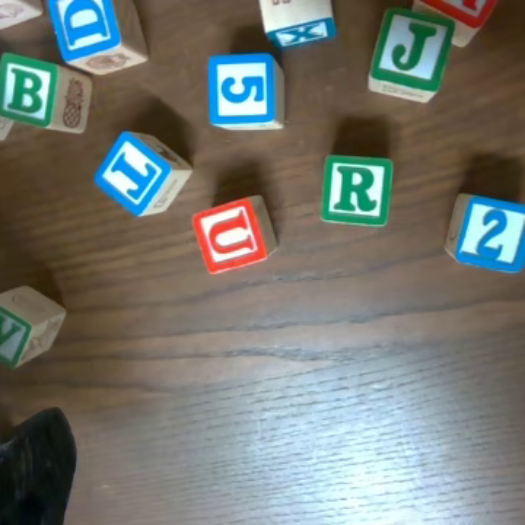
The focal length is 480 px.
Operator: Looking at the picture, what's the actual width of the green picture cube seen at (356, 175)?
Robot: About 1.1 inches
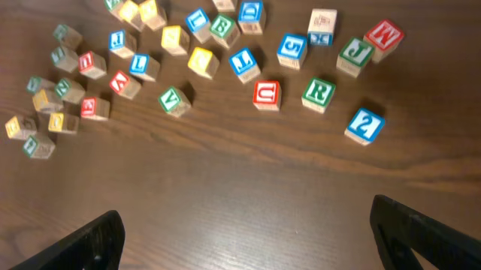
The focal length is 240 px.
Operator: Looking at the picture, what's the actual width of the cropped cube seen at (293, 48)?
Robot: About 1.4 inches
